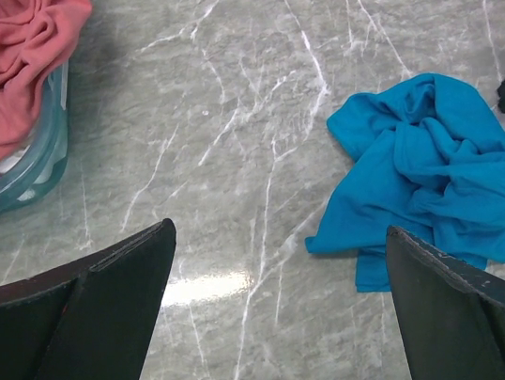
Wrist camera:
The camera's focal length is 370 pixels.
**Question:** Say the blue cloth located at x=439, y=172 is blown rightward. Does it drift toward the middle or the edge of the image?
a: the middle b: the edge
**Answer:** b

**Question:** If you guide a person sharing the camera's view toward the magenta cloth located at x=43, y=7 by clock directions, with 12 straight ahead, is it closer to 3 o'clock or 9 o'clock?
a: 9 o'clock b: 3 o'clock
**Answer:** a

